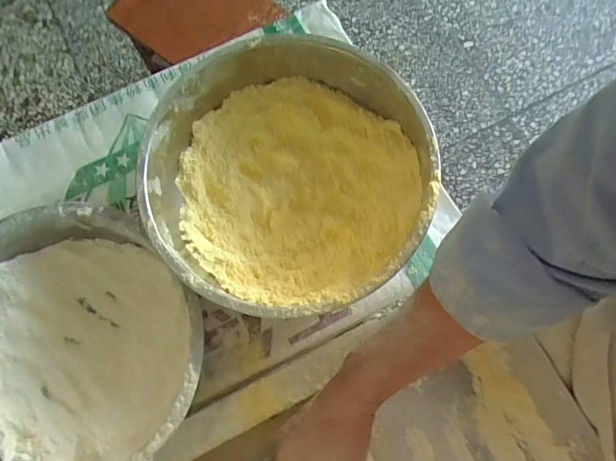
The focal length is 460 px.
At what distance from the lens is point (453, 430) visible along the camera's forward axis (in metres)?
0.46

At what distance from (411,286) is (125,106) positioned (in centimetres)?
35.2

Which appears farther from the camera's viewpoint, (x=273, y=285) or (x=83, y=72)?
(x=83, y=72)

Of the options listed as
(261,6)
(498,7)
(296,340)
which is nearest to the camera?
(296,340)

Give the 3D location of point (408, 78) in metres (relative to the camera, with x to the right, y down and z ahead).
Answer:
(0.253, -0.382, 1.172)

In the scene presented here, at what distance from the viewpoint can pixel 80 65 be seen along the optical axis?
108.5 cm

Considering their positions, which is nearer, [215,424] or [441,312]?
[441,312]

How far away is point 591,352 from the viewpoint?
392 millimetres

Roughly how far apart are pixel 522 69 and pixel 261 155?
0.99m

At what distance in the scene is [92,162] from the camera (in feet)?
1.55

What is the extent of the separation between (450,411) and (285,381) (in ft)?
0.57

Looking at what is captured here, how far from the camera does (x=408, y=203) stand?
42.1 cm

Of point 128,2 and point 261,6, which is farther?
point 261,6

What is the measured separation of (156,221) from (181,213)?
57mm

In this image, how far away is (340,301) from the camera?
1.184 feet

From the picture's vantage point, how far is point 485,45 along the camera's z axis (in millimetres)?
1208

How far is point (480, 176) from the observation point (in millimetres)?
1112

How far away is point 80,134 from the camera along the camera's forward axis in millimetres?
480

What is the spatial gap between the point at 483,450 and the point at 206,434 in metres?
0.27

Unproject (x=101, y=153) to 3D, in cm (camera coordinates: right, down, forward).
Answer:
(-21.4, -8.0, 48.2)

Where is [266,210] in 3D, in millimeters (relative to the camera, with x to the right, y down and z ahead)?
(-42, -20, 471)

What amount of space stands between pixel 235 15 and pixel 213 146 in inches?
17.00

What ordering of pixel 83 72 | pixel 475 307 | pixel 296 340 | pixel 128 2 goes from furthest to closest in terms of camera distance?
pixel 83 72 → pixel 128 2 → pixel 296 340 → pixel 475 307
